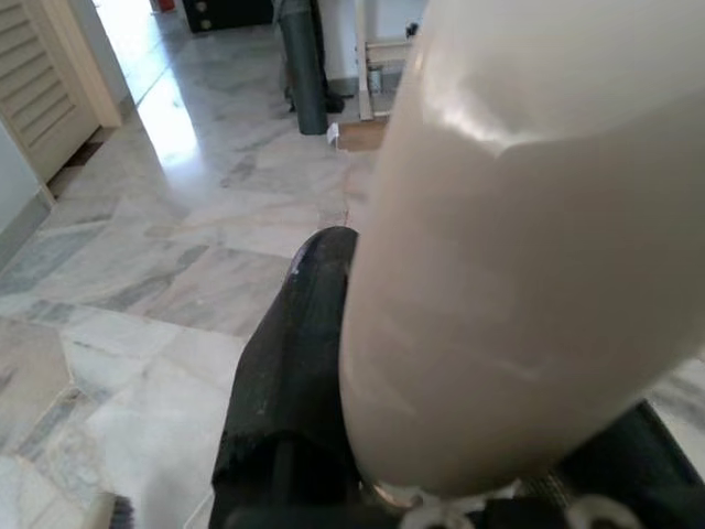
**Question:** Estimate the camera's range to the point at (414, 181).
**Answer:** 0.065 m

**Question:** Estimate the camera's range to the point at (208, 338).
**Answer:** 1.054 m

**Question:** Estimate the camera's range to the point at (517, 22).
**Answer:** 0.056 m

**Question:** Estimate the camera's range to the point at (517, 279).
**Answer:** 0.060 m

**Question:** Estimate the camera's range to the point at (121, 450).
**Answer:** 0.869 m

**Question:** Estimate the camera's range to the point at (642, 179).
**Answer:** 0.053 m

